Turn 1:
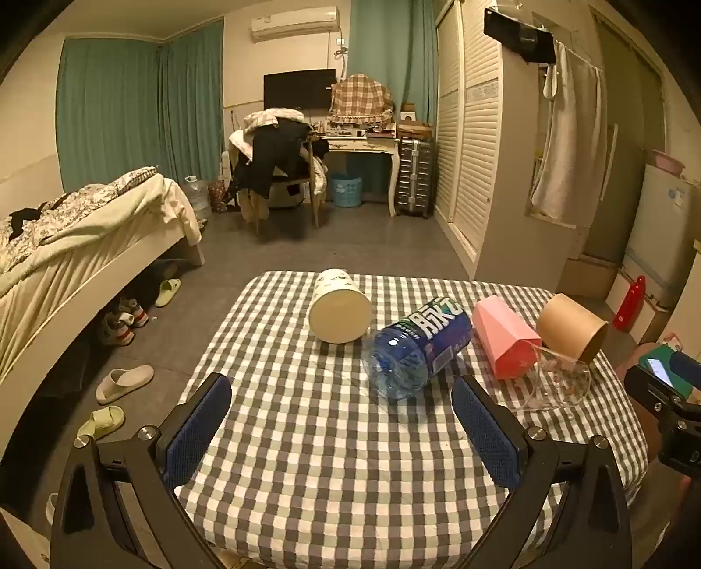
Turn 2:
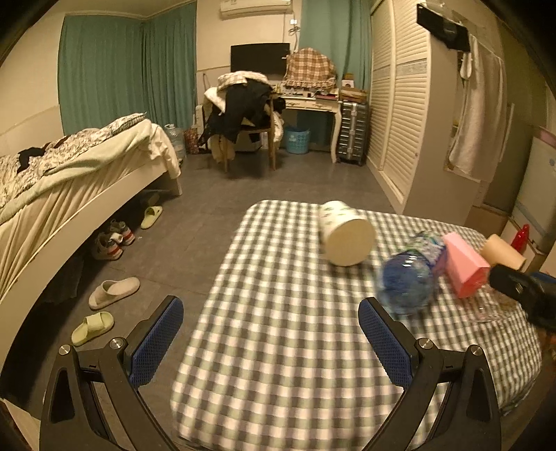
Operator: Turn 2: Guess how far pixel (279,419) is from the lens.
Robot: Close to 12.9cm.
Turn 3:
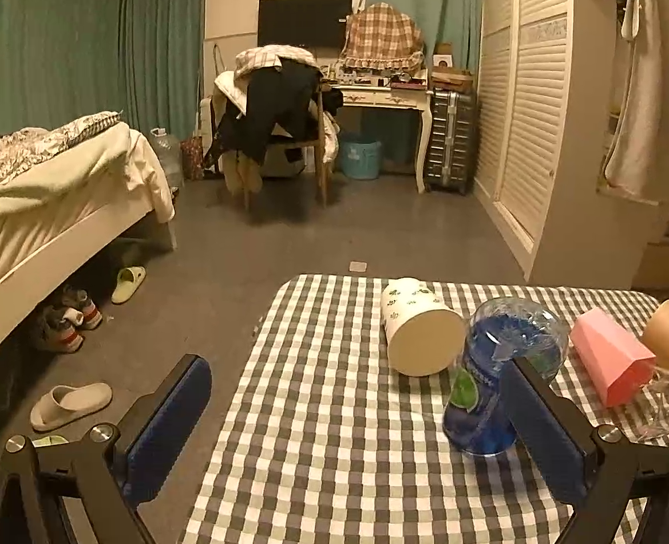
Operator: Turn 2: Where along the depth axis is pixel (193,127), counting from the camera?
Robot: 261.2cm from the camera.
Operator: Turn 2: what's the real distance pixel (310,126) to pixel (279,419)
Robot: approx 271.7cm
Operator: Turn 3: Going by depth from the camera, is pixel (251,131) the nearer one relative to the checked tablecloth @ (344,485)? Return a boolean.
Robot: false
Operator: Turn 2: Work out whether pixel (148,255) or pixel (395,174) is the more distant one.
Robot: I think pixel (395,174).
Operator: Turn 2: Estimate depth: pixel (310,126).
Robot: It's roughly 233.7cm from the lens.
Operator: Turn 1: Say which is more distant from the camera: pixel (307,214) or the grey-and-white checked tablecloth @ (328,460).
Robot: That would be pixel (307,214).
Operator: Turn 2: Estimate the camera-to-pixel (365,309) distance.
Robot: Roughly 10.1cm.
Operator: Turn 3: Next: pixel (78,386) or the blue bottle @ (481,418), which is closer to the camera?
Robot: The blue bottle @ (481,418) is in front.
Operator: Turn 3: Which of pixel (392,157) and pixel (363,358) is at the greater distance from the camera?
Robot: Pixel (392,157) is the farther one.
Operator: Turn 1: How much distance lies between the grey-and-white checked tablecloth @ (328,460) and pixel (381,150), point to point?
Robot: Somewhere around 230.7cm.
